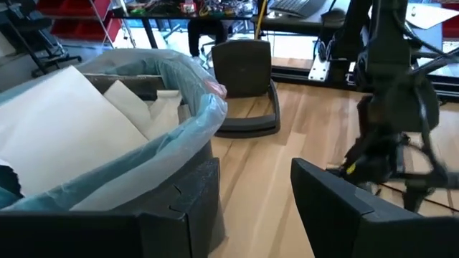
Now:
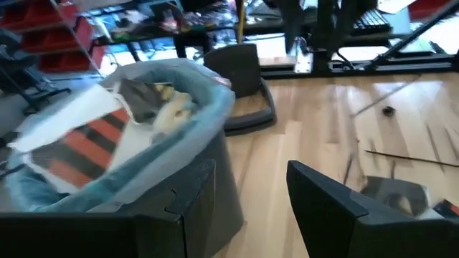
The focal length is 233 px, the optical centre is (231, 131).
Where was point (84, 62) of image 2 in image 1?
[98, 32]
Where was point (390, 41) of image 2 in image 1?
[418, 60]
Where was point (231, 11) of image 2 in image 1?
[252, 0]
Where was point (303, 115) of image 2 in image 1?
[309, 128]
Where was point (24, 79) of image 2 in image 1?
[38, 41]
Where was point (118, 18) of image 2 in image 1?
out of view
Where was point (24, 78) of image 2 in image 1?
[37, 39]
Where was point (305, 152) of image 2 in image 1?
hidden
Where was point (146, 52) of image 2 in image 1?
[162, 31]
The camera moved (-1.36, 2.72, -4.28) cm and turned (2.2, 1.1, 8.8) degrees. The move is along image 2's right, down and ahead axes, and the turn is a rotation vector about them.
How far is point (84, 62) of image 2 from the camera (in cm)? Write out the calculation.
Match in image 1: (98, 32)
Lens distortion: small
With the camera's turn undone = (98, 32) rotated by (-2.2, -1.1, -8.8) degrees = (81, 63)
Shift in x = 81 − 84 = -3 px, too small to triangulate
Estimated depth ≈ 331.4 cm
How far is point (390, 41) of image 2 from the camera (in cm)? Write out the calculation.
Match in image 1: (418, 60)
Lens distortion: small
With the camera's turn undone = (418, 60) rotated by (-2.2, -1.1, -8.8) degrees = (396, 44)
Shift in x = 396 − 390 = 6 px, too small to triangulate
Estimated depth ≈ 85.5 cm
